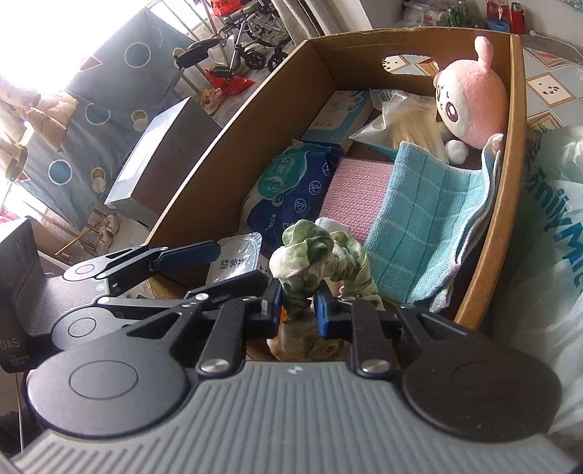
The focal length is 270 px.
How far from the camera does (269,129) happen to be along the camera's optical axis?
35.0 centimetres

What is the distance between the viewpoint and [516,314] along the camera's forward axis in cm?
13.9

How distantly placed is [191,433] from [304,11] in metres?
1.818

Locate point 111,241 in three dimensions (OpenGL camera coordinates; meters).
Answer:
(-1.563, -0.159, -1.930)

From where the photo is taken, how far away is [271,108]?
344mm

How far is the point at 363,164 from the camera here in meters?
0.298

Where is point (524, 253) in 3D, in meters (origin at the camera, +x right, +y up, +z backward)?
(0.166, -0.023, -0.146)

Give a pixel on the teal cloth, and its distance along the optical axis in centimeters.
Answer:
(426, 222), 24.4 centimeters

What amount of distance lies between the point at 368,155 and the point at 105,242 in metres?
2.347

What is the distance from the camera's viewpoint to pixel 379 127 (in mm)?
300

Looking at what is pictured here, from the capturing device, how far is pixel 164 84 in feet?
6.361

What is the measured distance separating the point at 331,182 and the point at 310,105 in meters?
0.155

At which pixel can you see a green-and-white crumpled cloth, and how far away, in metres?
[313,251], 0.128 metres

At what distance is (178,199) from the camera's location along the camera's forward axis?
289mm

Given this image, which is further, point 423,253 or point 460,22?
point 460,22

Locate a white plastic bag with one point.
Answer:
(547, 218)

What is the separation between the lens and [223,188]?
0.326 m

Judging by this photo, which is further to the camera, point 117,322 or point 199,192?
point 199,192

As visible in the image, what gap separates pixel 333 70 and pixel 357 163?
196 mm

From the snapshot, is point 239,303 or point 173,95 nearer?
point 239,303
